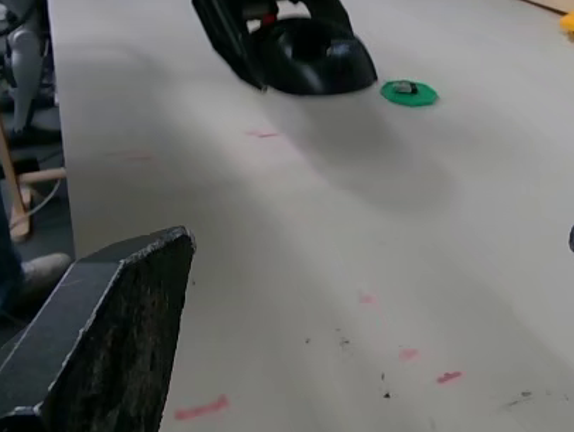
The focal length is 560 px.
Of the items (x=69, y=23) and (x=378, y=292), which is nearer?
(x=378, y=292)

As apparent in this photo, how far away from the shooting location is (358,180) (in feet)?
1.141

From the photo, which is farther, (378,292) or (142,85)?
(142,85)

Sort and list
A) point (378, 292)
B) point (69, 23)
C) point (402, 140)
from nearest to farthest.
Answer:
point (378, 292) → point (402, 140) → point (69, 23)

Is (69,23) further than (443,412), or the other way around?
(69,23)

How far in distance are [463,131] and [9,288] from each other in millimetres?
1135

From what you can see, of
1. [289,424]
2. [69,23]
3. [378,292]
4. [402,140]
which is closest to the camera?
[289,424]

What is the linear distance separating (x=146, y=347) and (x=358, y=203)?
25.5 cm

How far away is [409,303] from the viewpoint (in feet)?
0.848

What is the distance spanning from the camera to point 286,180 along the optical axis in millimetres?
345

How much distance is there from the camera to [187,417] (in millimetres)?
209

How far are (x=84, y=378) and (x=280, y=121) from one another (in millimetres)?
360

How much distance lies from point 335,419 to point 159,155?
0.222m

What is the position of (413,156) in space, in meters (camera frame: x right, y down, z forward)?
(0.088, -0.041, 0.377)

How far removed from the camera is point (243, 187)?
338mm

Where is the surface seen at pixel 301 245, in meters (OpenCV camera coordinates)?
(0.008, 0.015, 0.291)

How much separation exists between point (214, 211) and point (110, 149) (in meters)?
0.103

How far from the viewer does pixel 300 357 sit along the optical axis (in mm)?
232

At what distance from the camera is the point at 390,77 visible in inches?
19.85

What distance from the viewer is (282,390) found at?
219mm

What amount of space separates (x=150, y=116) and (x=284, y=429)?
27.6 centimetres

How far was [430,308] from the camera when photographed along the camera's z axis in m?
0.256

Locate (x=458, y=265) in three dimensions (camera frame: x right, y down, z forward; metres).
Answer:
(0.089, 0.026, 0.281)
